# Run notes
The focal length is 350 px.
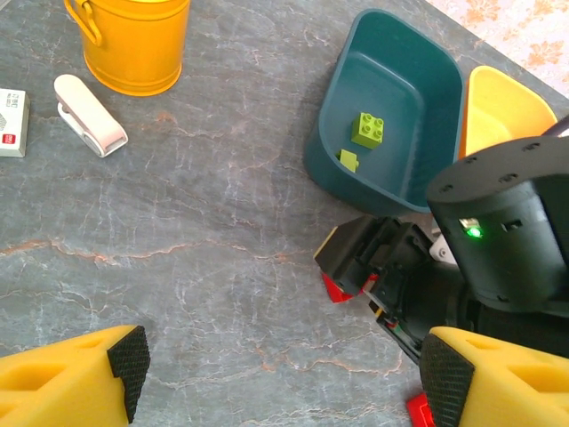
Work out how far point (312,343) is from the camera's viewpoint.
~13.1 inches
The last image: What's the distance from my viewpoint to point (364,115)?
~16.4 inches
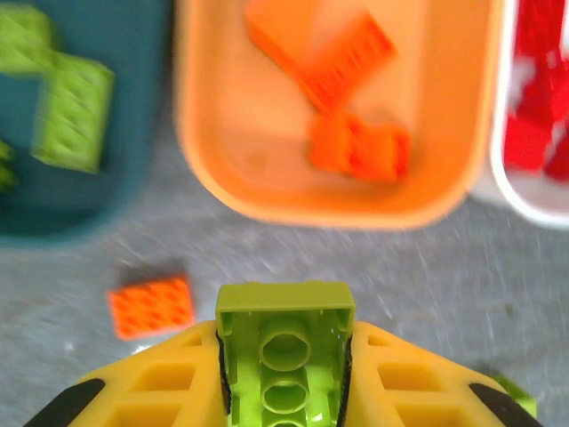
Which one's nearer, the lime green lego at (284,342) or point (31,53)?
The lime green lego at (284,342)
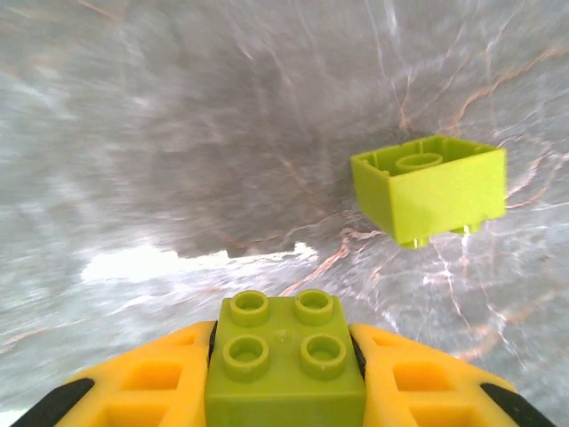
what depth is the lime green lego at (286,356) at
~2.9 inches
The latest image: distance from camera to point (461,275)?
~5.4 inches
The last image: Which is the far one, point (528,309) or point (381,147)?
Point (528,309)
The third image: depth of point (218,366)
~2.7 inches
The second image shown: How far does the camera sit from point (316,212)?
~7.4 inches
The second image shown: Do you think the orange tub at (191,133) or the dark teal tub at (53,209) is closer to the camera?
The orange tub
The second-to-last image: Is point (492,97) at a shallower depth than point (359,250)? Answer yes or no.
Yes
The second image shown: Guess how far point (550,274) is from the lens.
~11.0 inches
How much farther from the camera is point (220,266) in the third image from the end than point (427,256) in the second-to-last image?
2.3 inches
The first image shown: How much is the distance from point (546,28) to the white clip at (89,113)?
~27.2 inches
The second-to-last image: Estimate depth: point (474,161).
~7.5 inches
